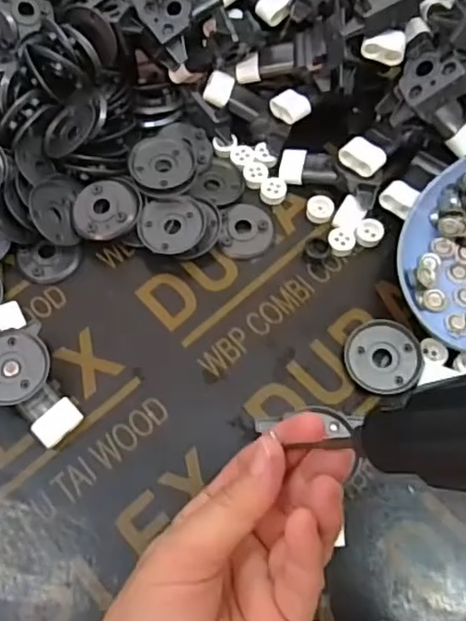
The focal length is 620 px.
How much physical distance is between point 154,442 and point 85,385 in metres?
0.053

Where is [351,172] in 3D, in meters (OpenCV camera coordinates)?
(0.075, -0.089, 0.407)

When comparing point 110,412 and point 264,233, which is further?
point 264,233

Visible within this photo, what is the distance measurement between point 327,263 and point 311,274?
0.043 ft

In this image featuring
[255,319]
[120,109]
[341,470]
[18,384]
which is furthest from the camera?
[120,109]

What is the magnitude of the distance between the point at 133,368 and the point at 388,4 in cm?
25.4

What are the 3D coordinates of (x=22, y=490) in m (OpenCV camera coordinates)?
(-0.115, 0.097, 0.333)

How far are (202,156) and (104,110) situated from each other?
0.072 m

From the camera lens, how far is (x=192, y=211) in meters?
0.397

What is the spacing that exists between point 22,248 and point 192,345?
12.9 centimetres

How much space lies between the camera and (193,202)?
0.399 meters

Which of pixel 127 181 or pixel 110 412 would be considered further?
pixel 127 181

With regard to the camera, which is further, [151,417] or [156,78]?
[156,78]

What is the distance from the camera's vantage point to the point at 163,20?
390mm

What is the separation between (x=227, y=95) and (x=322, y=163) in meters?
0.079

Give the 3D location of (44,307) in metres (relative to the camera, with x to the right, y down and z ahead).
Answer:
(-0.118, -0.002, 0.381)

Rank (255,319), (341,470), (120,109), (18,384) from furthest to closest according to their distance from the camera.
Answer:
(120,109) > (255,319) > (18,384) > (341,470)

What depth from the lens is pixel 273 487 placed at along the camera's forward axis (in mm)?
234

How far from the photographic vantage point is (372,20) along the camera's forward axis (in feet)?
1.187

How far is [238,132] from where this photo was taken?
0.441 meters

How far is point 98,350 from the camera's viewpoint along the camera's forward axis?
1.218 ft

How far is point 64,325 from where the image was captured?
0.377m

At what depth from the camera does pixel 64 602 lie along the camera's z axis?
311 mm
